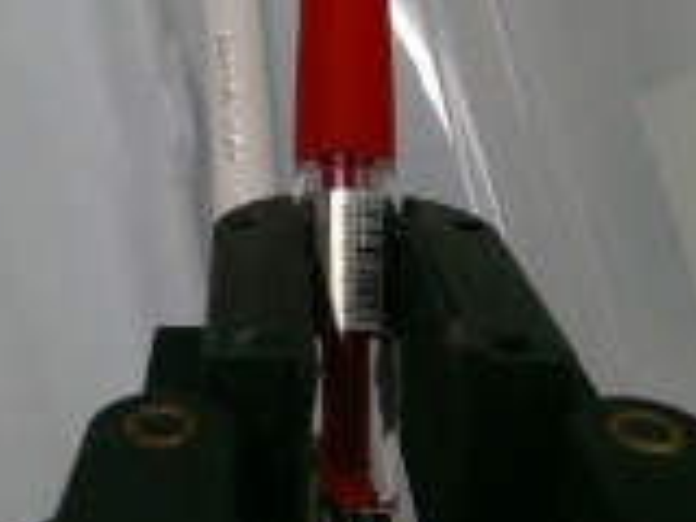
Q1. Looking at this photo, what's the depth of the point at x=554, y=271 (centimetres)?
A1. The depth is 20.8 centimetres.

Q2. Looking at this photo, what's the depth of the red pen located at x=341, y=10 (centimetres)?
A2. The depth is 9.0 centimetres.

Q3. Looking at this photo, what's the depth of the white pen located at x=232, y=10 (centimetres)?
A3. The depth is 19.3 centimetres.

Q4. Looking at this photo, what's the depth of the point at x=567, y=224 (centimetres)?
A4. The depth is 21.1 centimetres.

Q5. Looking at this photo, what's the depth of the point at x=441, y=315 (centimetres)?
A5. The depth is 7.7 centimetres.

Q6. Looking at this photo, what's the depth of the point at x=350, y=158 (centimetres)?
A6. The depth is 8.8 centimetres.

